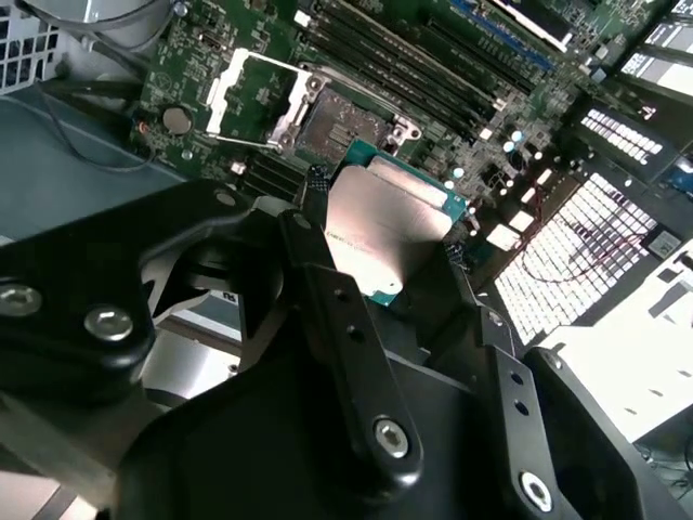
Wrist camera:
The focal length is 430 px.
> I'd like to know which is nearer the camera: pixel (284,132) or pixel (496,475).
pixel (496,475)
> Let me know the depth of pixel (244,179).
13.5 in
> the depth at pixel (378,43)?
11.4 in
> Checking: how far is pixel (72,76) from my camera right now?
12.6 in
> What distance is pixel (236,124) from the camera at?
12.7 in
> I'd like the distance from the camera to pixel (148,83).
12.1 in
